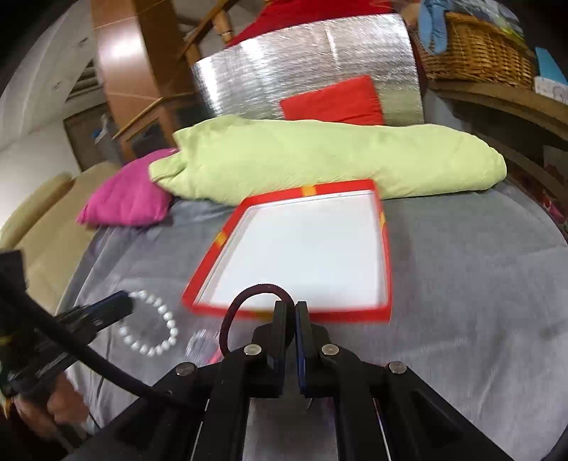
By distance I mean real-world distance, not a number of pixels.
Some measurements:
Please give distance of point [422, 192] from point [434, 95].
769 mm.
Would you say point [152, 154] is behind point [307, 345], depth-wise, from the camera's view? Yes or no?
Yes.
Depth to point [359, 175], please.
372 mm.
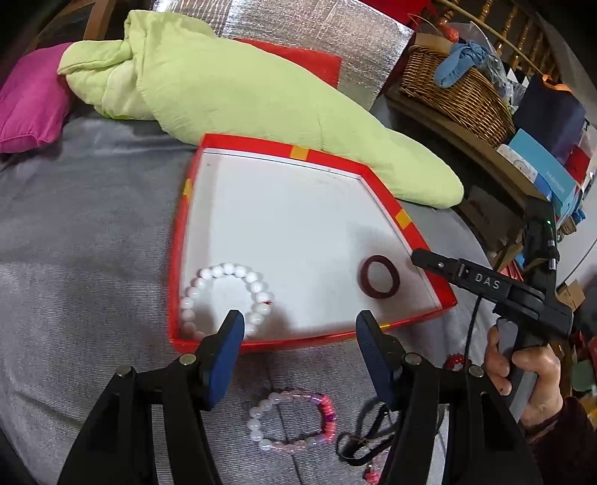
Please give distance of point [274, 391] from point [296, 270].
102 mm.
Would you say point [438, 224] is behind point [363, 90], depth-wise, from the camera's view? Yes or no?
No.
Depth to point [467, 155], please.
516 mm.
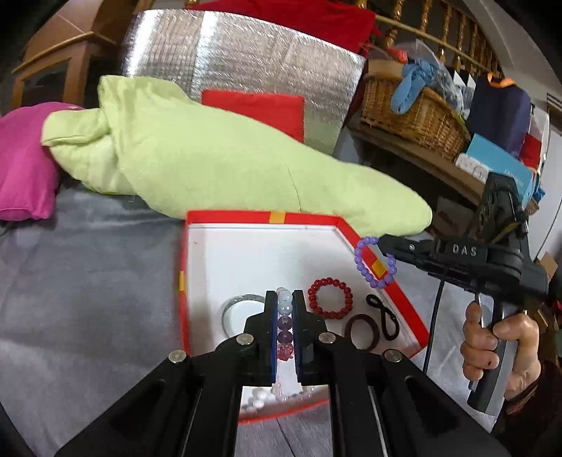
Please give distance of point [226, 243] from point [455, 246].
268 mm.
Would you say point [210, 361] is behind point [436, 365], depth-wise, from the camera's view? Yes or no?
No.
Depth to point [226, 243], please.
293 mm.
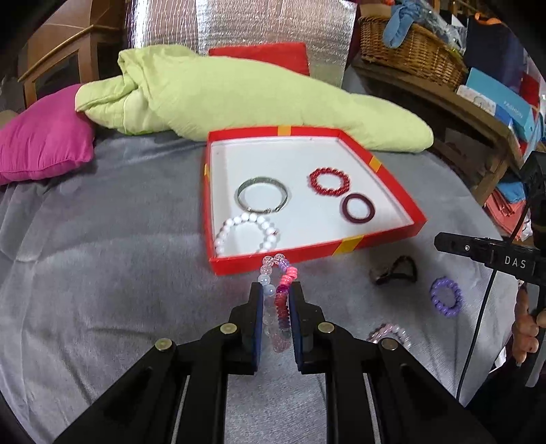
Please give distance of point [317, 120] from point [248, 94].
144 mm.
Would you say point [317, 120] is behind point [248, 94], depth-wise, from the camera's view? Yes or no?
Yes.
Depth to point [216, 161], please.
313 mm.
